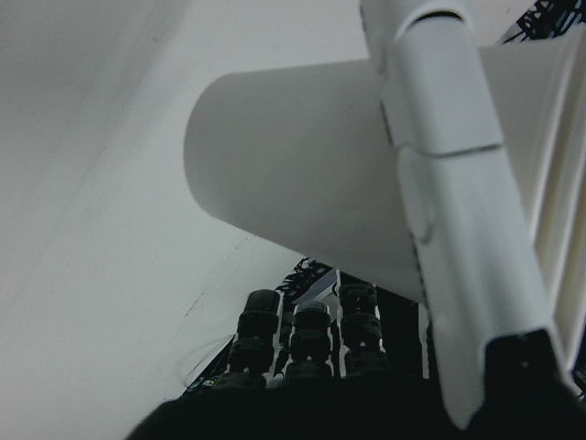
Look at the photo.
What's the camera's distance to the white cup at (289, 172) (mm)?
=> about 156mm
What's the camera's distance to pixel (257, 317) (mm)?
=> about 177mm
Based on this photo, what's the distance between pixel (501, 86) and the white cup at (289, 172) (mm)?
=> about 65mm
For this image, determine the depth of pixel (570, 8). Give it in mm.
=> about 690mm
